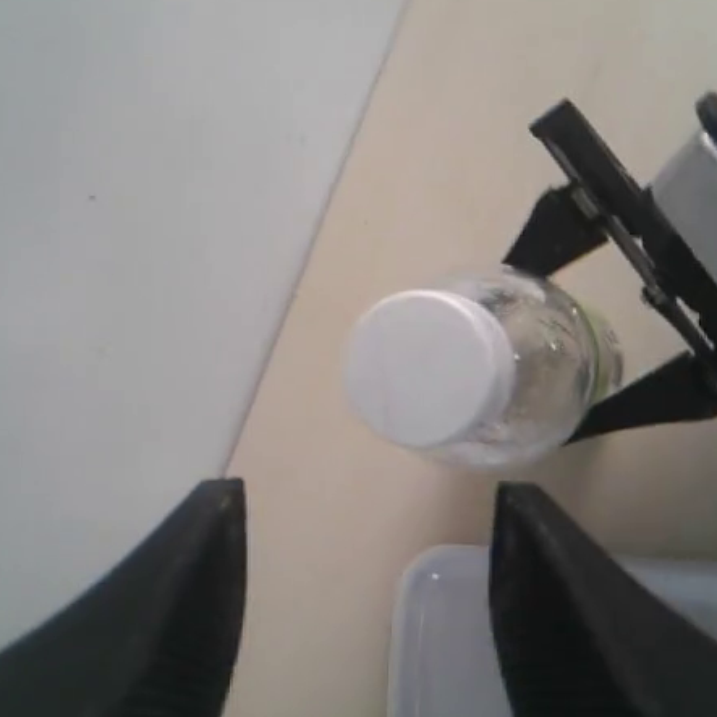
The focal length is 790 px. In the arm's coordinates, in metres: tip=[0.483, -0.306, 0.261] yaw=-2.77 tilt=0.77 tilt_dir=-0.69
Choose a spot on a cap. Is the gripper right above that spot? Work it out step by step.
Cap: at (428, 369)
Spot straight below the gripper: (637, 562)
Error right in the picture ≈ -0.013 m
Error up in the picture ≈ 0.041 m
Picture right, in the arm's axes = (cos(yaw), sin(yaw)) = (cos(-2.77), sin(-2.77)) = (-0.932, -0.363)
Picture up, in the arm's axes = (-sin(yaw), cos(yaw)) = (0.363, -0.932)
Move = error right * picture right + error up * picture up = -0.013 * (-0.932, -0.363) + 0.041 * (0.363, -0.932) = (0.027, -0.033) m
New position = tip + move = (0.483, -0.306) + (0.027, -0.033) = (0.510, -0.339) m
Length of the move = sqrt(0.027^2 + (-0.033)^2) = 0.043 m
Lined up (within 0.02 m)? 0.043 >= 0.02, so no
